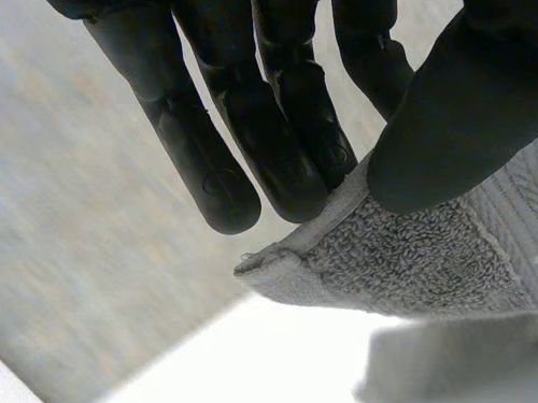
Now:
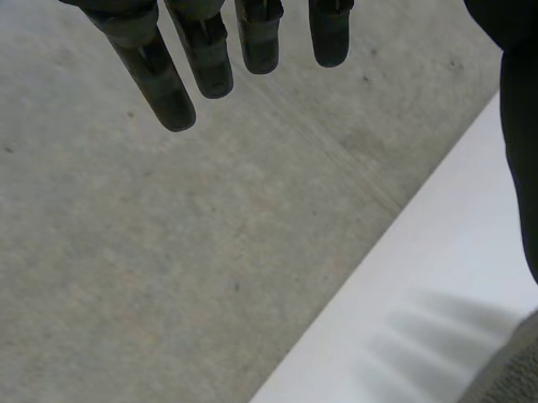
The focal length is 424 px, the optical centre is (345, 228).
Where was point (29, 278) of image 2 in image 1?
[92, 195]
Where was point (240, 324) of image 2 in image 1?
[223, 266]
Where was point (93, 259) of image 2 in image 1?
[137, 194]
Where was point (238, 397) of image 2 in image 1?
[208, 315]
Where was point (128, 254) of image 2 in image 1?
[162, 197]
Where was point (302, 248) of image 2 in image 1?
[281, 227]
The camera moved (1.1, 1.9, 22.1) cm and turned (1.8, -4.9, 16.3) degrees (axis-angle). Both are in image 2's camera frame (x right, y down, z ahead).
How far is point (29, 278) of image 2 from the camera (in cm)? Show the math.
Same point in image 1: (92, 195)
Lens distortion: small
Corrected for the turn = (92, 195) rotated by (-1.8, 4.9, -16.3) degrees = (141, 273)
Disparity in x = 141 − 29 = 112 px
Pixels from centre = 141 − 345 = -204 px
Depth = (focal length × move right − pixels from centre × move ahead) / disparity = (424 × 1.1 − (-204) × 22.1) / 112 = (466.4 − (-4508.4)) / 112 = 4974.8 / 112 = 44.4 cm
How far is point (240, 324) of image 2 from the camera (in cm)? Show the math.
Same point in image 1: (223, 266)
Lens distortion: small
Corrected for the turn = (223, 266) rotated by (-1.8, 4.9, -16.3) degrees = (278, 306)
Disparity in x = 278 − 240 = 38 px
Pixels from centre = 278 − 345 = -67 px
Depth = (focal length × move right − pixels from centre × move ahead) / disparity = (424 × 1.1 − (-67) × 22.1) / 38 = (466.4 − (-1480.7)) / 38 = 1947.1 / 38 = 51.2 cm
